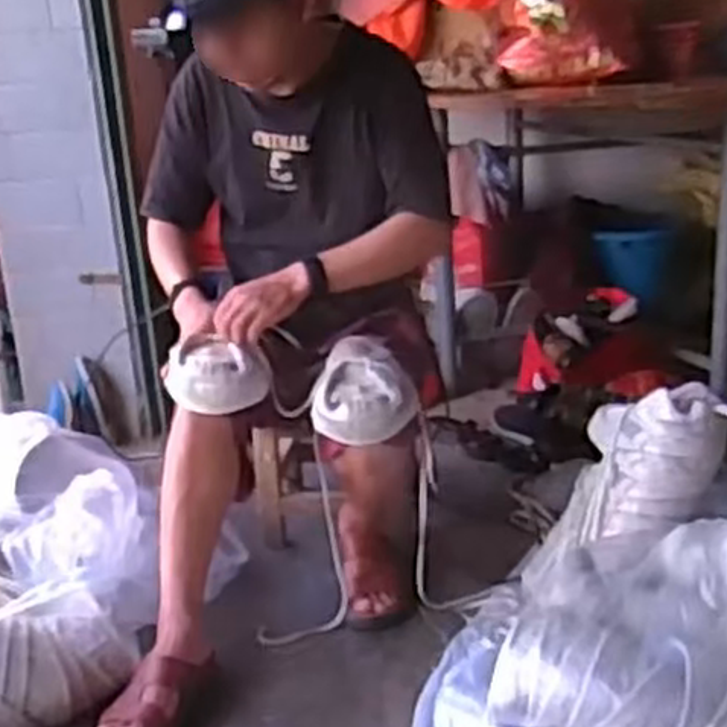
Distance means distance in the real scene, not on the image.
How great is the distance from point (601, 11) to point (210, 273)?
102.9cm

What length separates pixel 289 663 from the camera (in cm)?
175.8

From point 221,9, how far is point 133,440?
4.732 feet

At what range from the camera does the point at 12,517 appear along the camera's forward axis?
188.2 centimetres

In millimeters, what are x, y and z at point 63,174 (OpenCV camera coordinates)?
(-710, -447, 2643)

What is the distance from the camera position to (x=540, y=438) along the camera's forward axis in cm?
270.4

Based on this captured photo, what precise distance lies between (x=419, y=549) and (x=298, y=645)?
10.17 inches

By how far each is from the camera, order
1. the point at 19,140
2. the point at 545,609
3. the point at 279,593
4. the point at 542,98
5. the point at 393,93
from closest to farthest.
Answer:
the point at 545,609 < the point at 393,93 < the point at 279,593 < the point at 542,98 < the point at 19,140

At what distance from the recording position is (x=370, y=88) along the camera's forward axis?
5.739 feet

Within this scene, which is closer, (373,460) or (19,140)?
(373,460)

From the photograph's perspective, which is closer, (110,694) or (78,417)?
(110,694)

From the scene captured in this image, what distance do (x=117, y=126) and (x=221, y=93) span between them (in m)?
0.872

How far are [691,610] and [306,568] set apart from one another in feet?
2.727

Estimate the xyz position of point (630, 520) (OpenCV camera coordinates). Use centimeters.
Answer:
(40.8, 24.1, 169.4)

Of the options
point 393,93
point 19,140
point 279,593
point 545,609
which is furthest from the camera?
point 19,140

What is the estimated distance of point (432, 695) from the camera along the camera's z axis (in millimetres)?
1627

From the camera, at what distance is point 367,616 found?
1.847 m

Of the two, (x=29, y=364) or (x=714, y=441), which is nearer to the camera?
(x=714, y=441)

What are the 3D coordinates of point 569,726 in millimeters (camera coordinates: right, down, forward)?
(260, 458, 1390)

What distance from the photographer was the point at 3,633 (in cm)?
155.2

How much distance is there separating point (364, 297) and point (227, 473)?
0.353m

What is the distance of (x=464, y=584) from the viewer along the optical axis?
7.065ft

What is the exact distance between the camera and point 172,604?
1.661 metres
